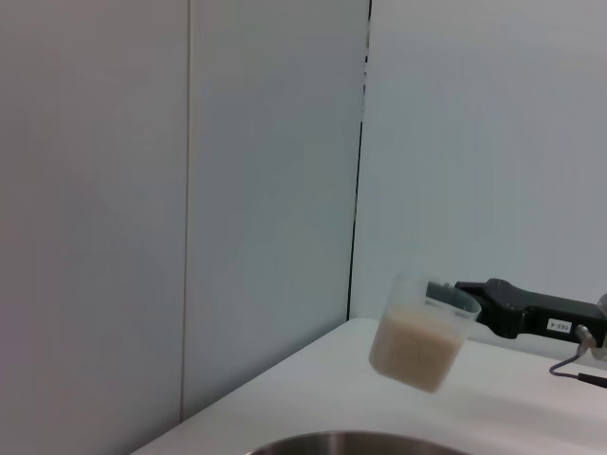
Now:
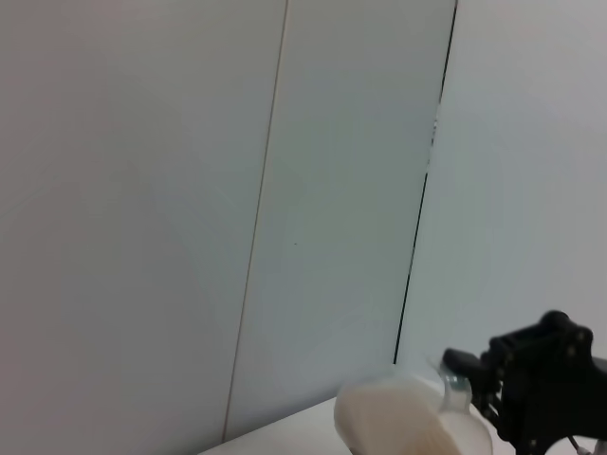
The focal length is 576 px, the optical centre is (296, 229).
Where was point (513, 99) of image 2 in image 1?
[442, 30]
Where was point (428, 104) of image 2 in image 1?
[357, 43]
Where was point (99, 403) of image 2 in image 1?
[39, 406]
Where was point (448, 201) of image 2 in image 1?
[386, 143]
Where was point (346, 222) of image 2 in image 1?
[285, 177]
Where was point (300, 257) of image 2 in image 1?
[240, 220]
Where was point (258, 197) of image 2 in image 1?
[187, 163]
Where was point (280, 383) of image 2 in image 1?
[234, 350]
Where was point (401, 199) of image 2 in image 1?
[339, 146]
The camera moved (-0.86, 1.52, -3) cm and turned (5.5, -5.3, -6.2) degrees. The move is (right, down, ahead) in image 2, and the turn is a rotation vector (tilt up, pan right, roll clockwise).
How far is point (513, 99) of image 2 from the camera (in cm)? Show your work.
In image 1: (442, 30)
Lens distortion: small
Corrected for the turn = (442, 30) rotated by (-5.5, 5.3, 6.2) degrees = (513, 105)
Parallax in y = 105 - 99 = 6 px, too small to triangulate
Estimated depth ≈ 85.5 cm
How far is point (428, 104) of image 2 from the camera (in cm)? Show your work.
In image 1: (357, 43)
Lens distortion: small
Corrected for the turn = (357, 43) rotated by (-5.5, 5.3, 6.2) degrees = (426, 110)
Parallax in y = 110 - 104 = 6 px, too small to triangulate
Estimated depth ≈ 88.2 cm
